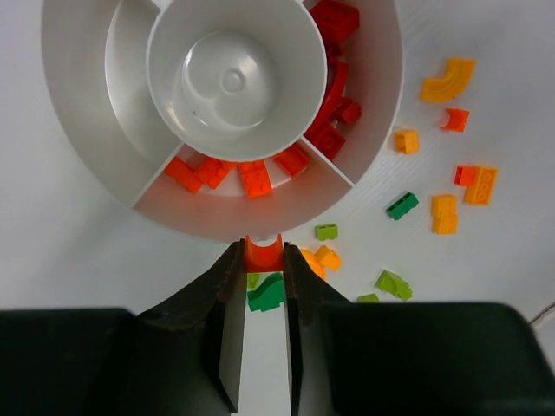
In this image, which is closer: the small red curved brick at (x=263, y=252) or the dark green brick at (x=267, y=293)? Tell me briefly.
The small red curved brick, by the look of it.

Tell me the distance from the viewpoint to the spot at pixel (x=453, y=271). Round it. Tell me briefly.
Its depth is about 12 in.

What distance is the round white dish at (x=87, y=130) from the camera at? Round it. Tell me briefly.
Approximately 6 in.

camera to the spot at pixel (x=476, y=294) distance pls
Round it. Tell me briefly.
It's roughly 13 in from the lens.

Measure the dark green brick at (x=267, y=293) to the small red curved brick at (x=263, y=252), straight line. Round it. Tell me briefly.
It's about 5 in.

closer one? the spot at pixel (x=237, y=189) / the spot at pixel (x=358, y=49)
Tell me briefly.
It looks like the spot at pixel (x=358, y=49) is nearer.

